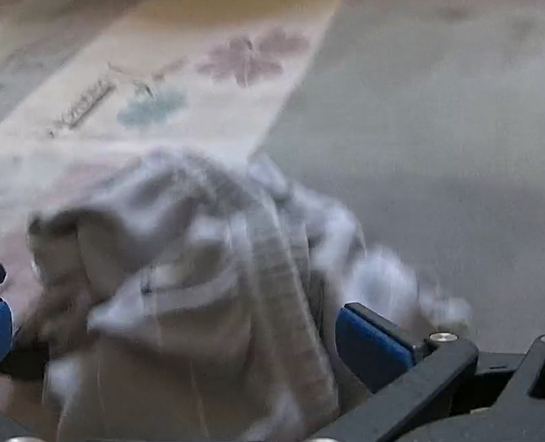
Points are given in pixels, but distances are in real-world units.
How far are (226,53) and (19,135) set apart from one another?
236 mm

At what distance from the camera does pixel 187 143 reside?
389mm

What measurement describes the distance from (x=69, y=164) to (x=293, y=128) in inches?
7.86

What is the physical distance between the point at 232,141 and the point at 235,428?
0.253 metres

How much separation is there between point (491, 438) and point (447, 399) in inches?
0.75

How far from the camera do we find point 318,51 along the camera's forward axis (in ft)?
1.438

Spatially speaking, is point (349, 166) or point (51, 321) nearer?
point (51, 321)

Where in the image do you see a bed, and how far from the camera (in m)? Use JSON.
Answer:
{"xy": [430, 76], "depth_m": 0.364}

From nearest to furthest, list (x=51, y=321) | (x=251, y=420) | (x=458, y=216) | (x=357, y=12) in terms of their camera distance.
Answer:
(x=251, y=420) → (x=51, y=321) → (x=458, y=216) → (x=357, y=12)

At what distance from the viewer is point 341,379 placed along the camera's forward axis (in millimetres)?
163

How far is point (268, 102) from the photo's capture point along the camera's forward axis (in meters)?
0.400

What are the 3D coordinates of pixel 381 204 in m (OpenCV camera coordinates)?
(0.064, -0.009, 0.288)

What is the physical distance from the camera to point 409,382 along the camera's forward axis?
3.14 inches

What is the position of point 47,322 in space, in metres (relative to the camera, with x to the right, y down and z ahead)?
(-0.108, 0.051, 0.226)

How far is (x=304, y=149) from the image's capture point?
344 millimetres

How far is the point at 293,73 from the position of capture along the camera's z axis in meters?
0.423

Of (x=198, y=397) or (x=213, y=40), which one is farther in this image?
(x=213, y=40)

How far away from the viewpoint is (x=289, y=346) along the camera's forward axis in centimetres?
16.5
